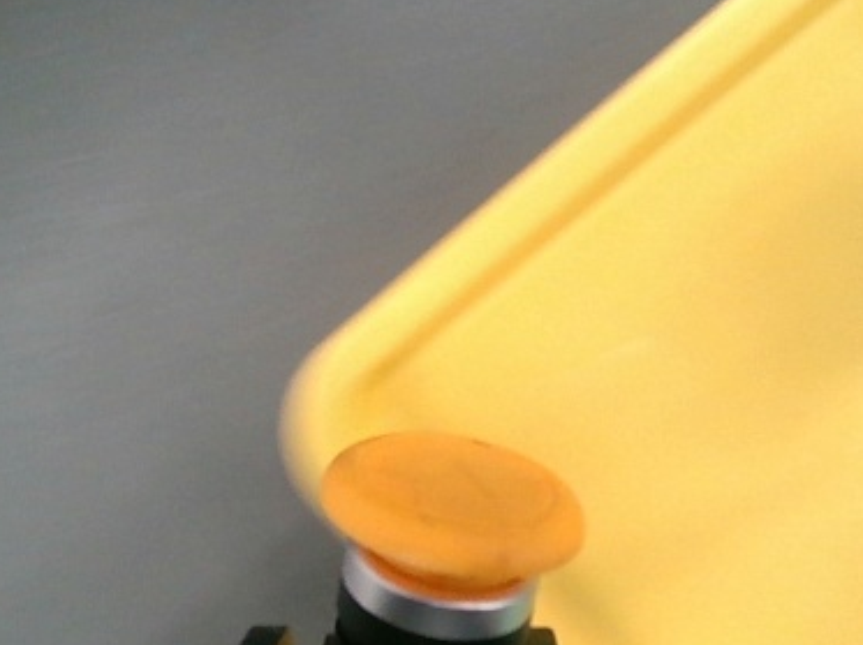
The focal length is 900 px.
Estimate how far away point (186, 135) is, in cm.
27.2
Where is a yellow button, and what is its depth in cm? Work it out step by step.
Pixel: (461, 514)
Edges: (326, 469), (574, 552)
Size in pixels = √((574 - 326)² + (552 - 469)²) = 262 px
True size ≈ 4.1 cm
Distance = focal length · true size / size in pixels = 900 · 4.1 / 262 = 14.1 cm
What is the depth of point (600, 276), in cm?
27.9
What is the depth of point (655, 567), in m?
0.306
